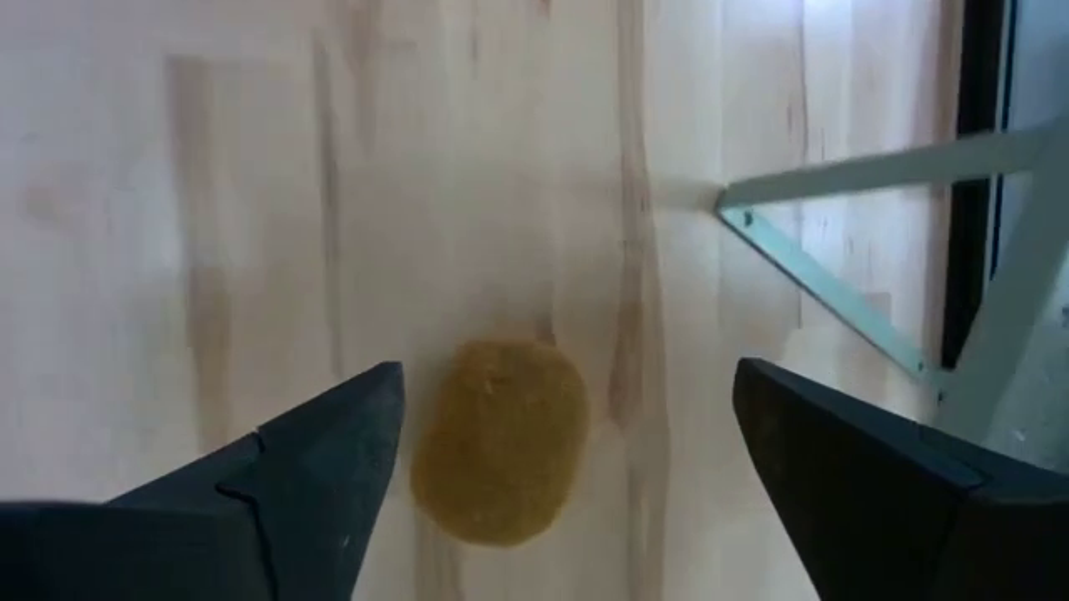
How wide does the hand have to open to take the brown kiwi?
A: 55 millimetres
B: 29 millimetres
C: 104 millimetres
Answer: A
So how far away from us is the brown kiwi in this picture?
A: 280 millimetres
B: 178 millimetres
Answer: B
